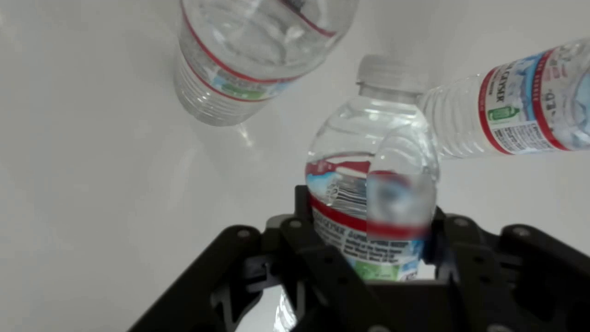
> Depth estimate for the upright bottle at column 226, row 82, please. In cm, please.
13.5 cm
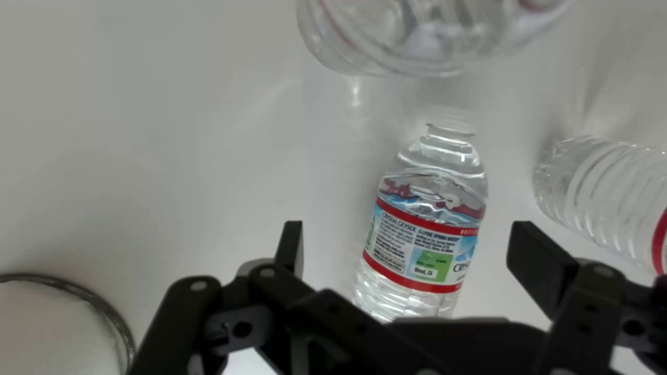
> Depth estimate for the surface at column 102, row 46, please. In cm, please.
21.5 cm
